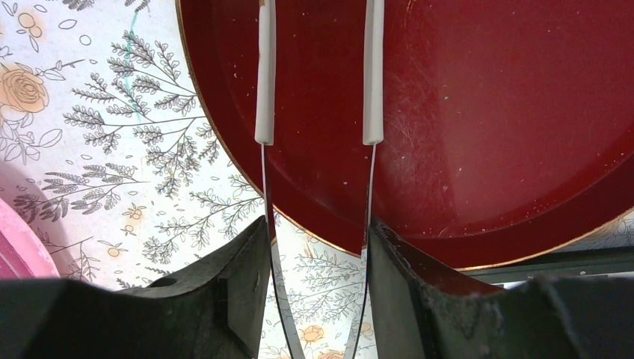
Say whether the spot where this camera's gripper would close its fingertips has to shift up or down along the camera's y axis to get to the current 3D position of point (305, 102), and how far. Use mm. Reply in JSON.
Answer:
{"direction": "up", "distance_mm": 67}

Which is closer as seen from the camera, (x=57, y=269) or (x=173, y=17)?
(x=173, y=17)

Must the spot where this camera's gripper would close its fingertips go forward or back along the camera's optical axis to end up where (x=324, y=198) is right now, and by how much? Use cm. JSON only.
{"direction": "forward", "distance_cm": 7.0}

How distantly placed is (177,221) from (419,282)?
0.204m

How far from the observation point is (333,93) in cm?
19.3

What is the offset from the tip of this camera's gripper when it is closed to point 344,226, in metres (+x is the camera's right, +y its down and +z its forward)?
(0.017, 0.011, 0.070)

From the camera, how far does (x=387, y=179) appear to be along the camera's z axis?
21.4 centimetres

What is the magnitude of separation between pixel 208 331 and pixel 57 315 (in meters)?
0.036

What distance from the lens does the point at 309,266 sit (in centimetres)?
24.9

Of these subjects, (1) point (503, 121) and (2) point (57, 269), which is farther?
(2) point (57, 269)

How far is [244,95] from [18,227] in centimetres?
19.1

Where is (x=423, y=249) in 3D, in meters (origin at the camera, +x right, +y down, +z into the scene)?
(0.072, 0.046, 0.225)

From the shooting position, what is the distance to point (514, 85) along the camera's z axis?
0.619 ft

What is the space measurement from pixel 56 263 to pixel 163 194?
114 millimetres

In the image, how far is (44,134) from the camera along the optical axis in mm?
209

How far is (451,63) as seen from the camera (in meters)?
0.185

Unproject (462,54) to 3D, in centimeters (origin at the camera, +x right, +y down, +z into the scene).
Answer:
(8.1, -7.3, 18.3)

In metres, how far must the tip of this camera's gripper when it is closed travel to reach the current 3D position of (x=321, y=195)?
0.070

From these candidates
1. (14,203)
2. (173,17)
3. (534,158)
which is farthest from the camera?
(14,203)

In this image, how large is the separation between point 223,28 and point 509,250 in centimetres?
22.6

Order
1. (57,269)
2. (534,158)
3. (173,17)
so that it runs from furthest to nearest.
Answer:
(57,269) → (534,158) → (173,17)

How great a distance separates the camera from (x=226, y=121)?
18.7 centimetres

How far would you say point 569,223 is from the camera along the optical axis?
0.685 feet

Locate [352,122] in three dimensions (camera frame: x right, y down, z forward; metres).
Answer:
(0.020, -0.038, 0.200)

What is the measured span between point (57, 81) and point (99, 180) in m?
0.066

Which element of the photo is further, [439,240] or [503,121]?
[439,240]

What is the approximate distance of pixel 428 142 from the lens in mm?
204
